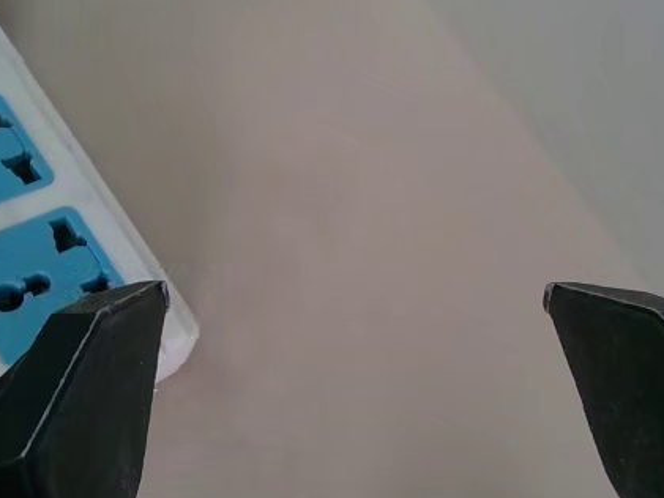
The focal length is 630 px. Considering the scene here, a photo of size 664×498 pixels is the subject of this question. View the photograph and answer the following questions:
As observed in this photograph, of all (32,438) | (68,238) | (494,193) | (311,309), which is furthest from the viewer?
(494,193)

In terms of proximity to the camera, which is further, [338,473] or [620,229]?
[620,229]

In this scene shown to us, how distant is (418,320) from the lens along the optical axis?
0.241 m

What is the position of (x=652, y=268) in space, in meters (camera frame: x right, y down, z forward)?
(0.162, 0.010, 0.319)

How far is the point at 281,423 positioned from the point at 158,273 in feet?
0.207

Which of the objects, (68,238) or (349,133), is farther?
(349,133)

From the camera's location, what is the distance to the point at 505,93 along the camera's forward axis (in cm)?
34.1

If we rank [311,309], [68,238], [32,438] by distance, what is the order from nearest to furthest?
1. [32,438]
2. [68,238]
3. [311,309]

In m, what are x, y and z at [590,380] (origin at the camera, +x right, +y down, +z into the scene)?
(0.038, 0.019, 0.093)

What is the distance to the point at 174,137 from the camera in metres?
0.234

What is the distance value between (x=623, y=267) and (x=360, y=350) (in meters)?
0.162

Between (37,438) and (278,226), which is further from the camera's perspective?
(278,226)

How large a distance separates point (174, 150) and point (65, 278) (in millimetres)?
85

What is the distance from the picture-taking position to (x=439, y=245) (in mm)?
267

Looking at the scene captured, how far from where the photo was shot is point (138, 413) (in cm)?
8.7

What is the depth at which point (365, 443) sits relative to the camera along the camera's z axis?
8.12 inches

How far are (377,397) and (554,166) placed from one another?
0.177 meters

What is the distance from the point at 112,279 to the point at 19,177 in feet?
0.140

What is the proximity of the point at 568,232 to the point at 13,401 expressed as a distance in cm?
28.7

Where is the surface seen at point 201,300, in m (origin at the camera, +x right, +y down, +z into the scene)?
(-0.044, 0.017, 0.208)

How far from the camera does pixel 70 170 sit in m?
0.176

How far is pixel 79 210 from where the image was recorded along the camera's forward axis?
17.2cm

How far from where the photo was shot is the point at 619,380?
0.085 meters
